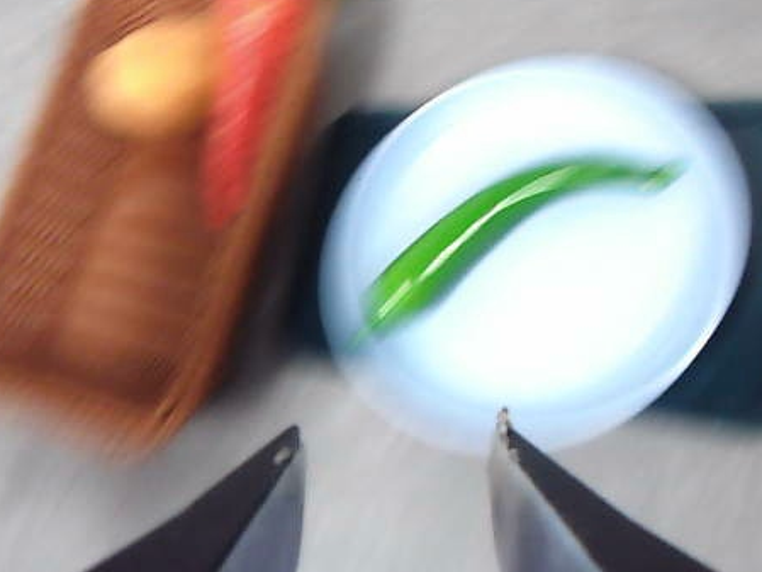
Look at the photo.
> What is the remaining forward travel for the fingers to reach the pepper at (421,275)? Give it in m.
0.253
> Verify: TCP axis passes within 0.04 meters of the pepper at (421,275).
no
